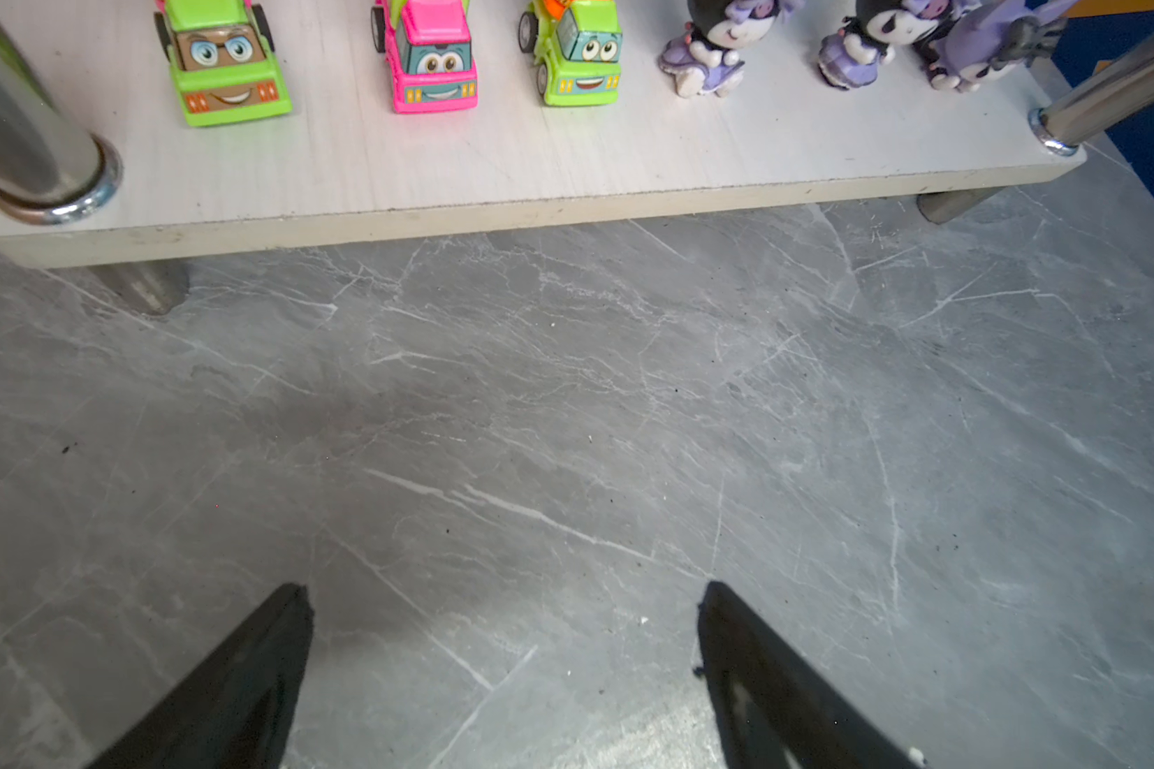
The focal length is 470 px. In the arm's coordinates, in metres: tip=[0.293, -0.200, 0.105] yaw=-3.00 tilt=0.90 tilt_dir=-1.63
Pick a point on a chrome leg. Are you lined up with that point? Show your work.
Chrome leg: at (151, 287)
Spot straight below the gripper: (447, 585)
Offset right in the image ~ -0.116 m
Offset up in the image ~ 0.094 m
Image right, in the arm's axes = (cos(yaw), sin(yaw)) = (cos(-3.00), sin(-3.00)) = (-0.990, -0.141)
Image up, in the arm's axes = (-sin(yaw), cos(yaw)) = (0.141, -0.990)
Move = offset right * image right + offset up * image up = -0.116 * (-0.990, -0.141) + 0.094 * (0.141, -0.990) = (0.128, -0.077) m
Goal = tip + move = (0.293, -0.200) + (0.128, -0.077) = (0.421, -0.277) m
Distance to move = sqrt(0.128**2 + (-0.077)**2) = 0.149 m
Lined up (within 0.02 m)? 0.149 >= 0.02, so no
